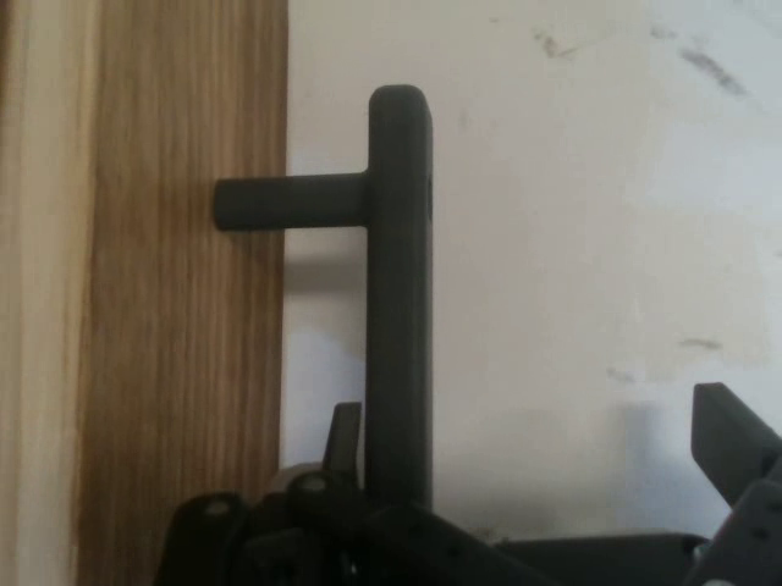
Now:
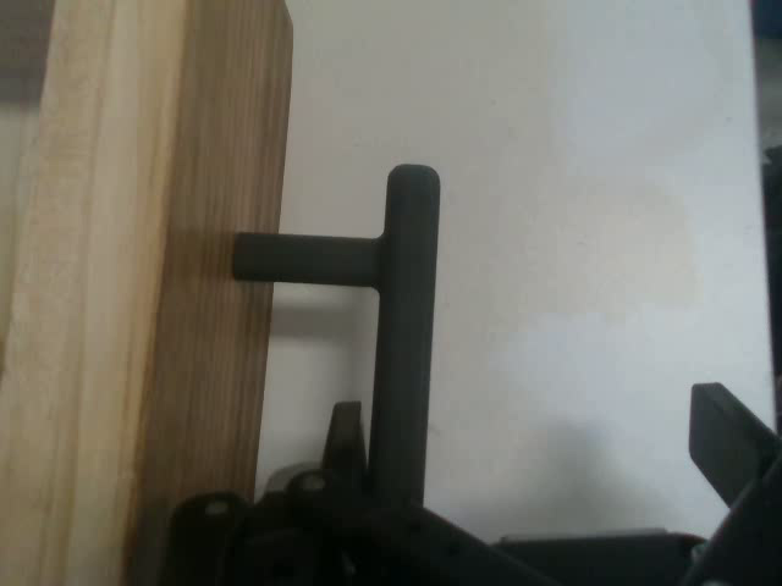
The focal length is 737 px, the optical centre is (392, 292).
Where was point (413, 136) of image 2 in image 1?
out of view
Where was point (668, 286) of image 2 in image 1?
out of view
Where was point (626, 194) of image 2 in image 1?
out of view
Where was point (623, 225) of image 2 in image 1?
out of view
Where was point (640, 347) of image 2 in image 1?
out of view
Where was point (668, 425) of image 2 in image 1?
out of view
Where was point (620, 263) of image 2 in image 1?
out of view
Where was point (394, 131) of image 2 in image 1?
out of view
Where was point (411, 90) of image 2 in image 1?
out of view
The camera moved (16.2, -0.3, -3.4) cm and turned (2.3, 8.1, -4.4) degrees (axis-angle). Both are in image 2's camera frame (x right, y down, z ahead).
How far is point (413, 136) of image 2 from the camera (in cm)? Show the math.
Same point in image 1: out of view, so can't triangulate
Estimated depth ≈ 27.4 cm
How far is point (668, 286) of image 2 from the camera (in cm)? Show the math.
Same point in image 1: out of view, so can't triangulate
Estimated depth ≈ 25.2 cm
